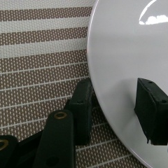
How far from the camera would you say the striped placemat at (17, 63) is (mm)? 121 millimeters
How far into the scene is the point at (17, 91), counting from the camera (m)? 0.115 meters
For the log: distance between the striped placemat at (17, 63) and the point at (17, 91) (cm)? 2.2 centimeters
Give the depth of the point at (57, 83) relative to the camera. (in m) 0.119 meters
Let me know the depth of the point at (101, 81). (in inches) 3.8 inches
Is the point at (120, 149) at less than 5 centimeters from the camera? nope
